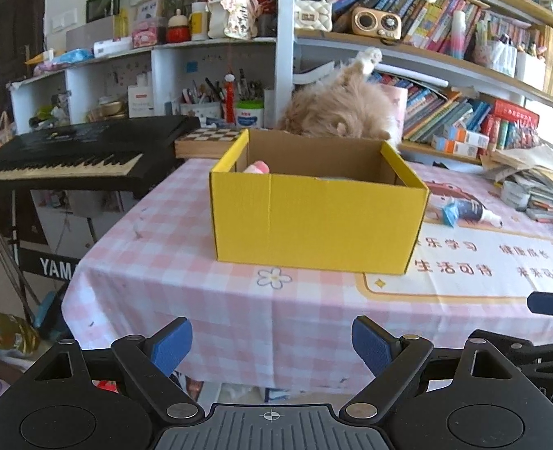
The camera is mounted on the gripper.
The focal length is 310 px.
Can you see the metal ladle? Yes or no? no
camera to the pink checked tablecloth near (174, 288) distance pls 13.2 in, roughly.
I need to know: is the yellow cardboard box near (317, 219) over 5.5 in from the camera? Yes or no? yes
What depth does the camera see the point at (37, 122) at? 39.8 in from the camera.
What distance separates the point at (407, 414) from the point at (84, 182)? I get 29.9 in.
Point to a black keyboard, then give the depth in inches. (80, 157), 27.5 in
